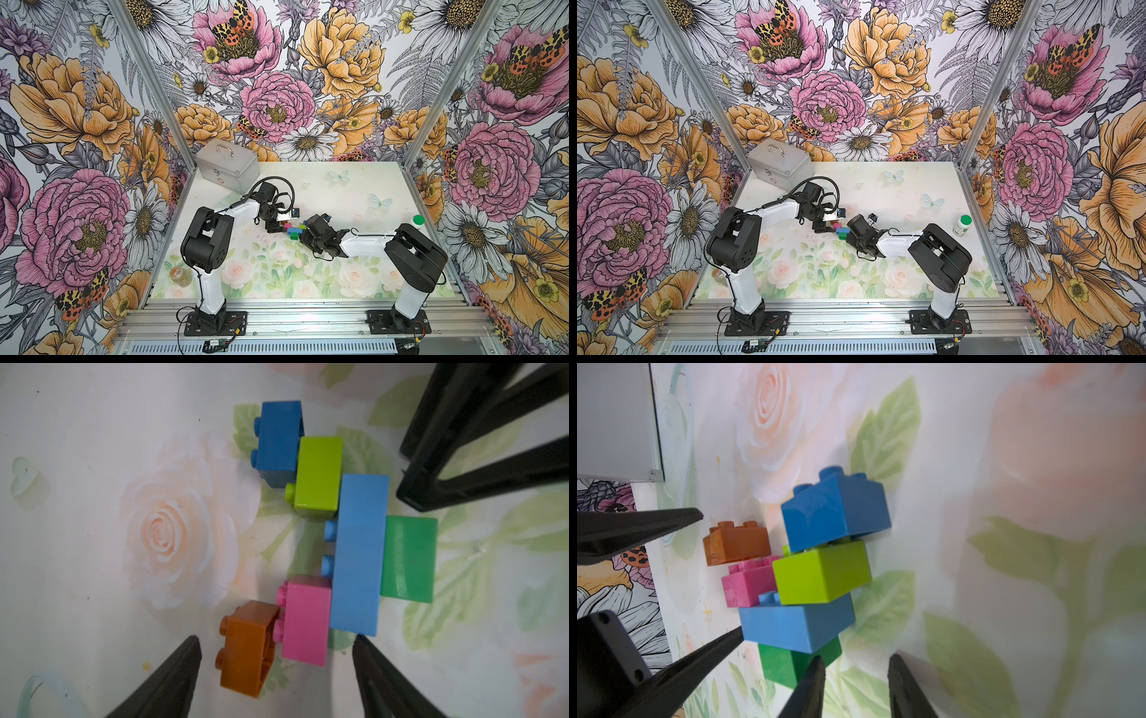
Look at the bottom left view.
Prompt: The pink cube-like brick at pixel [304, 618] sits on which side of the fingers, left or right?
[A] right
[B] left
Response: A

Prompt: what's the forward distance to the dark-blue brick at pixel [279, 440] from the fingertips along the tool axis
[A] 8 cm
[B] 14 cm
[C] 5 cm
[D] 3 cm
Response: C

Prompt: Looking down from my wrist, is the orange brick at pixel [246, 648] off to my left?
[A] Yes
[B] No
Response: A

